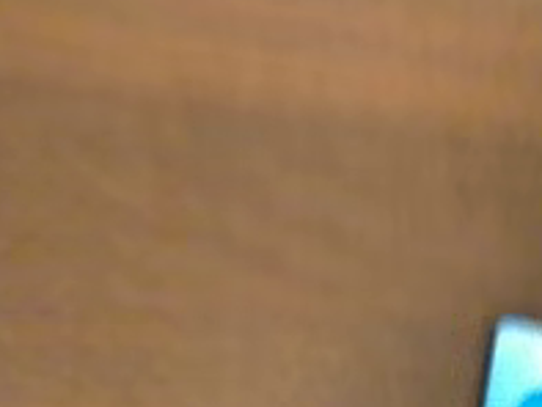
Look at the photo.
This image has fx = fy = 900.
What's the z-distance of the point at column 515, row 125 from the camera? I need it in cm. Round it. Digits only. 48
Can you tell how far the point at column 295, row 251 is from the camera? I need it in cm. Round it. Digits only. 45
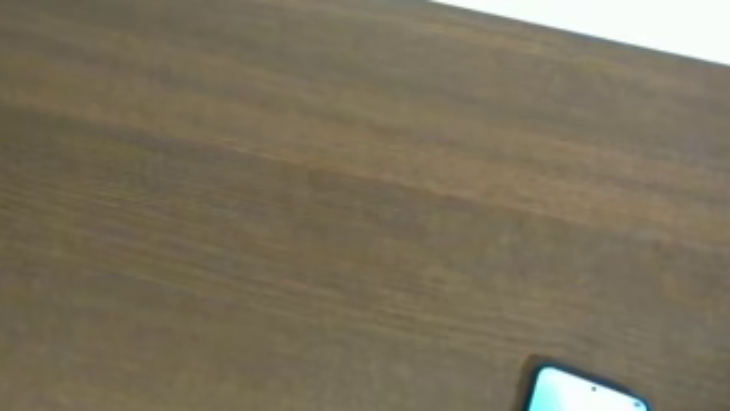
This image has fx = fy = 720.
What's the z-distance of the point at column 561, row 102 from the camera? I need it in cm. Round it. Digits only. 56
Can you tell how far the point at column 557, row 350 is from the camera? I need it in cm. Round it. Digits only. 49
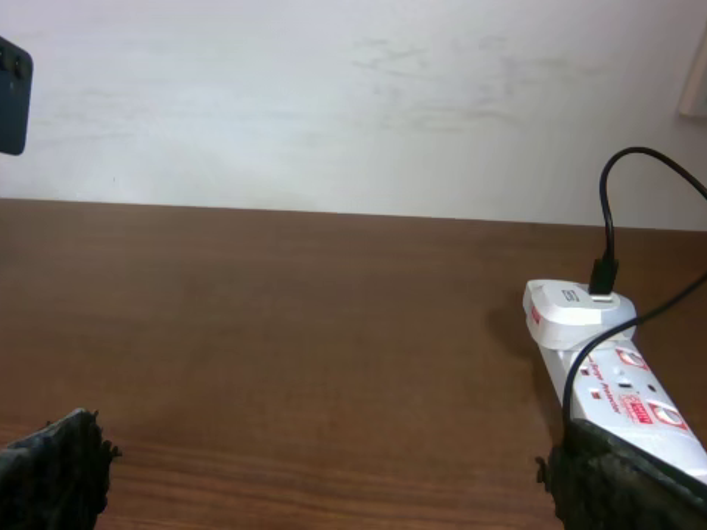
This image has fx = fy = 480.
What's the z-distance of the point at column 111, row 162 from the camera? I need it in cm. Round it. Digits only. 62
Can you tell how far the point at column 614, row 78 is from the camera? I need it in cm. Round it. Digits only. 54
